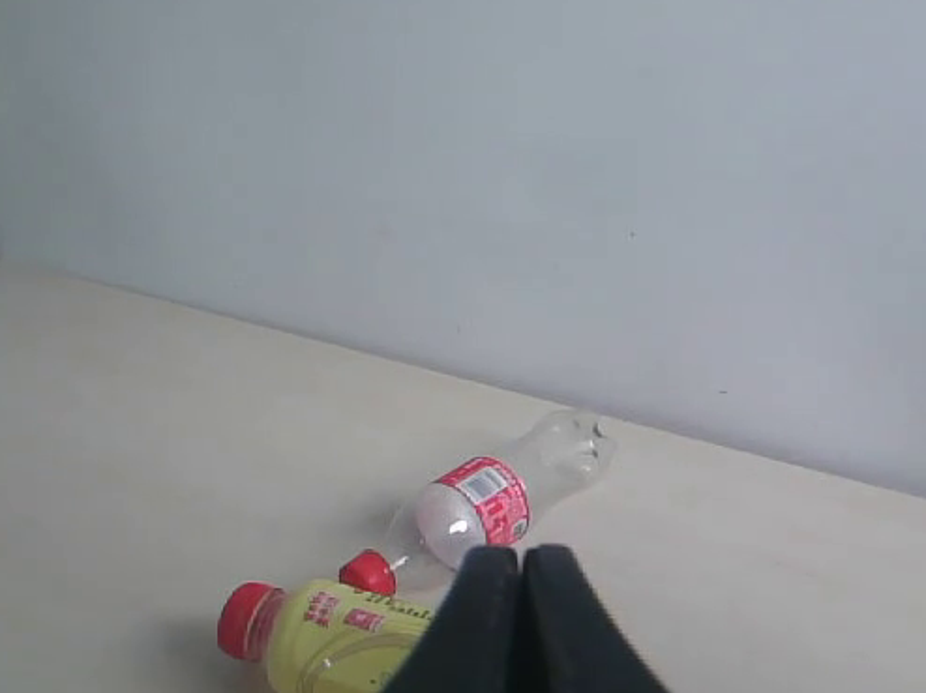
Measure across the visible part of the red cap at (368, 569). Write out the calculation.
Actual size ≈ 3.0 cm
Endpoints: (345, 564), (394, 576)
Apparent size = √((394 − 345)² + (576 − 564)²) = 50 px
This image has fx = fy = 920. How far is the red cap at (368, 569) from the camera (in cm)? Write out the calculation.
Depth = focal length × actual size ÷ apparent size = 920 × 3.0 ÷ 50 = 55.2 cm
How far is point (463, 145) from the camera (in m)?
0.78
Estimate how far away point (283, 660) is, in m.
0.47
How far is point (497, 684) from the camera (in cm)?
8.4
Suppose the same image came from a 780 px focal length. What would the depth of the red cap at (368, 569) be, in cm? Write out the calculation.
Depth = focal length × actual size ÷ apparent size = 780 × 3.0 ÷ 50 = 46.8 cm
